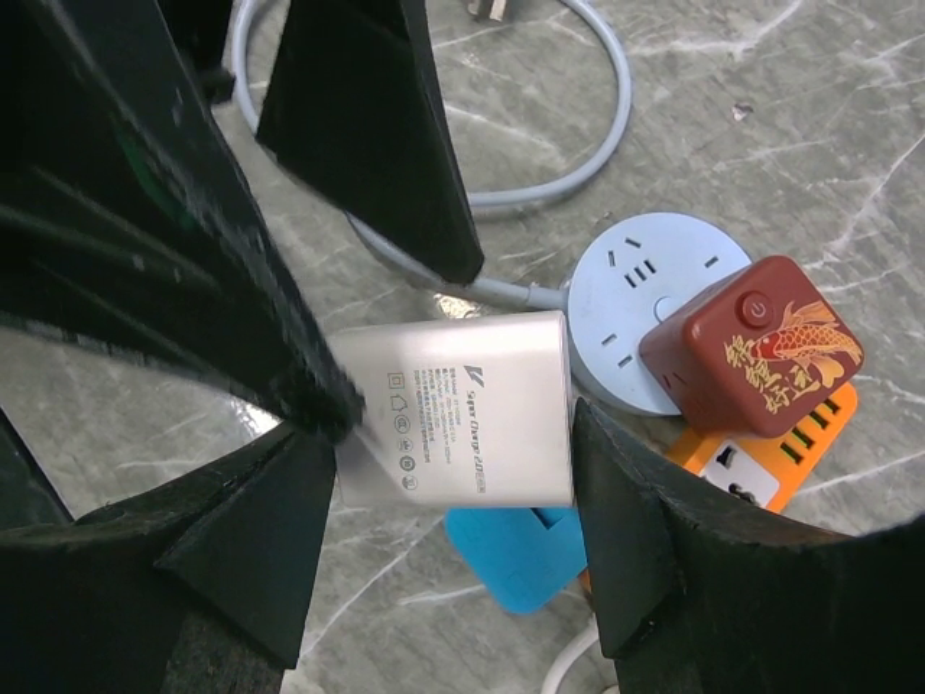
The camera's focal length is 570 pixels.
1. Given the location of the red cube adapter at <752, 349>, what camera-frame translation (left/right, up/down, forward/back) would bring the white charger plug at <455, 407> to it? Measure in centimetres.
10.9 cm right / 1.2 cm up / 8.3 cm forward
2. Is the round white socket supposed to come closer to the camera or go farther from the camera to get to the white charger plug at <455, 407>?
closer
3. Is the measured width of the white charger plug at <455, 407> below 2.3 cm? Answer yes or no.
no
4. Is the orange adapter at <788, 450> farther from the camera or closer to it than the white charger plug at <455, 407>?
farther
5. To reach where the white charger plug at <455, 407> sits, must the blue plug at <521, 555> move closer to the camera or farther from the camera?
closer
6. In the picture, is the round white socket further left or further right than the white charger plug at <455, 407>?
right
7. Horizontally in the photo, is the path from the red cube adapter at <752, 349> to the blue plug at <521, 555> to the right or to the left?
left
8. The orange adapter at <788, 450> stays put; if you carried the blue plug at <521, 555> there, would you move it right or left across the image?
right
